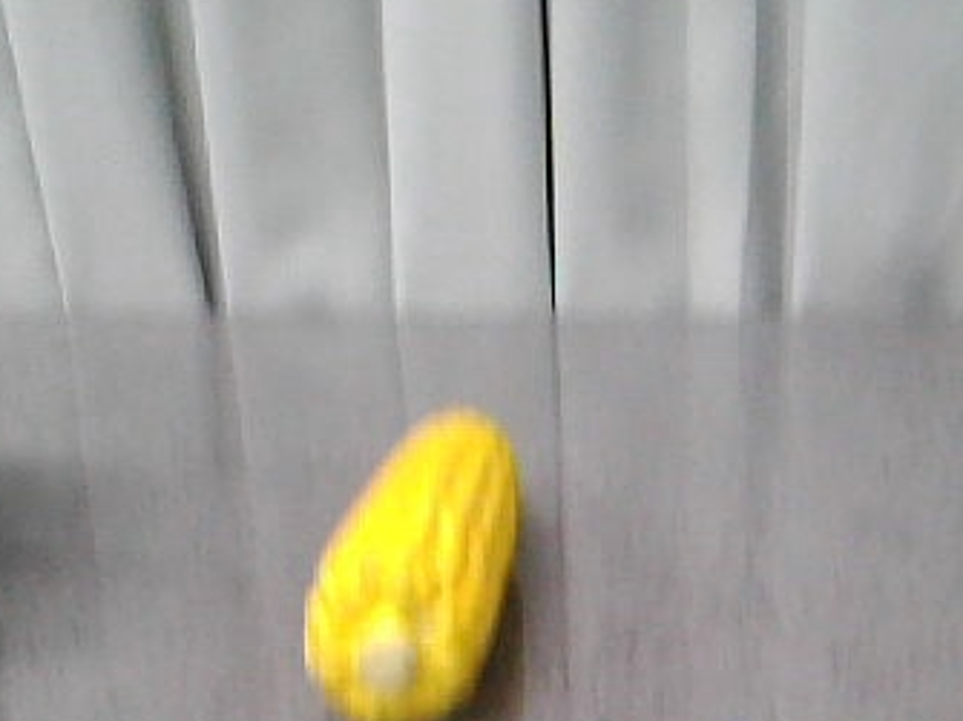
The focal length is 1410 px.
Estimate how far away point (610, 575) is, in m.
0.46
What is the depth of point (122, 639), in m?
0.43
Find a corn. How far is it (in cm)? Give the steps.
Pixel: (403, 601)
Edges: (329, 545), (500, 594)
Apparent size = √((500 - 329)² + (594 - 545)²) = 178 px
Physical size ≈ 4.8 cm
Depth = focal length · physical size / apparent size = 1410 · 4.8 / 178 = 38.0 cm
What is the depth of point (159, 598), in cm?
45.6
